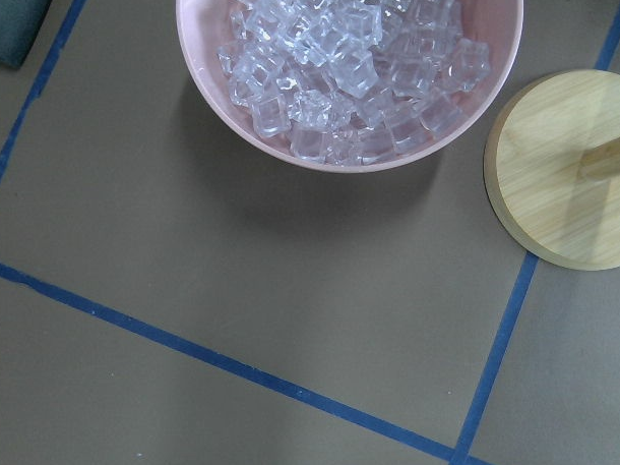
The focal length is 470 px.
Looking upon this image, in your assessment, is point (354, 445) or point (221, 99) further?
point (354, 445)

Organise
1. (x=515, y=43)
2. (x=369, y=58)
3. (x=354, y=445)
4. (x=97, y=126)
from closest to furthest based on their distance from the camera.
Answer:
(x=515, y=43), (x=369, y=58), (x=354, y=445), (x=97, y=126)

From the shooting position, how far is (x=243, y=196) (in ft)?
1.184

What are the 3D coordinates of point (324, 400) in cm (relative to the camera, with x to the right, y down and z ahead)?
(1.1, 12.4, 34.7)

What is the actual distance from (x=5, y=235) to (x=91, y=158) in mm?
88

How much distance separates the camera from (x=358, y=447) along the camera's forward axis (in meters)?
0.344

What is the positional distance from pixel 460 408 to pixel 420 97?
0.737ft

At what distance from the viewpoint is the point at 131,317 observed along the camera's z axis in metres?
0.353

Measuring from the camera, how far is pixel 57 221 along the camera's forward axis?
360mm

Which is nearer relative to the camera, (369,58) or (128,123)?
(369,58)

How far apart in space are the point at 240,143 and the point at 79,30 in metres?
0.160

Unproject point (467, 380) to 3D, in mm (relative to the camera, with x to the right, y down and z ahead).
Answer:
(116, 109, 347)

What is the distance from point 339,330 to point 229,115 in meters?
0.174

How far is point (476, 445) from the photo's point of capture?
0.343 meters

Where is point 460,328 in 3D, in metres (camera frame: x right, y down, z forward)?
(0.113, 0.071, 0.351)

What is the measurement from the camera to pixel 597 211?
0.344 meters

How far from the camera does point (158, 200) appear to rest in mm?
361

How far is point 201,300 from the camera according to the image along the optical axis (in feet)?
1.162

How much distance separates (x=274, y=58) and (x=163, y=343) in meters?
0.220

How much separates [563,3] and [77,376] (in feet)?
1.558

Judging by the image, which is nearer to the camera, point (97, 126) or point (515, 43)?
point (515, 43)

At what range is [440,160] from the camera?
36.2 cm

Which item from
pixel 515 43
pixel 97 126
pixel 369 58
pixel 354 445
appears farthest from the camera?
pixel 97 126
